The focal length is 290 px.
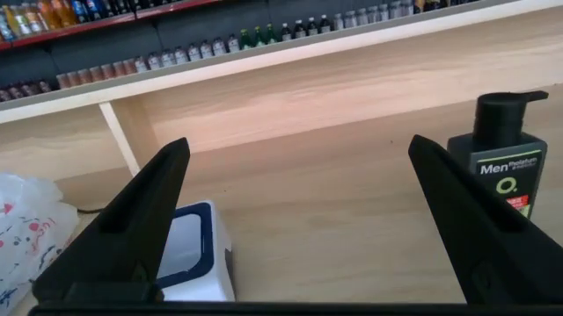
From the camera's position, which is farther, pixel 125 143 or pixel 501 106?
pixel 125 143

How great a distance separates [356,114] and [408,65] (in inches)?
4.61

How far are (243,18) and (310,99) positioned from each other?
1598mm

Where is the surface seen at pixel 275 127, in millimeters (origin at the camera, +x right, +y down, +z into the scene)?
(-10, -54, 526)

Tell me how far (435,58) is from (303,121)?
0.811 ft

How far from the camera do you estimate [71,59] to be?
6.209 feet

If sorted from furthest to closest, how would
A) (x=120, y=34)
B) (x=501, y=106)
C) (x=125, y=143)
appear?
1. (x=120, y=34)
2. (x=125, y=143)
3. (x=501, y=106)

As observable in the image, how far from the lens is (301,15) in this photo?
1822 millimetres

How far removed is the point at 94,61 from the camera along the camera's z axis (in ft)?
6.263

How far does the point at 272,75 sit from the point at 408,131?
0.236 m

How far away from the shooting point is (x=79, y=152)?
54.3cm

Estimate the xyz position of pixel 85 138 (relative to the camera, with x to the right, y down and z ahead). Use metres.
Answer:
(-0.360, -0.035, 0.529)

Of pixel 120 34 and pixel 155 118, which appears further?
pixel 120 34

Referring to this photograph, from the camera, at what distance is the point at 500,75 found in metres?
0.516

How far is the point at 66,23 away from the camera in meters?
1.710

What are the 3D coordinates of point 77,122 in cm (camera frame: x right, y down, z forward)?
(-36.3, -6.3, 51.3)

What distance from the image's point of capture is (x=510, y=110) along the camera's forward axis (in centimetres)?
22.7

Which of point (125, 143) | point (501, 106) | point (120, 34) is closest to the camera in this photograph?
point (501, 106)

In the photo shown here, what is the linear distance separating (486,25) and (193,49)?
1.715 meters

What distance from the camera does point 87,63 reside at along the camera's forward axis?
1.910 metres

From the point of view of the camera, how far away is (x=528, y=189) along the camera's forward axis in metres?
0.251

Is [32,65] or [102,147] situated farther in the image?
[32,65]

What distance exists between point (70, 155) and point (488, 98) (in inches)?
25.65
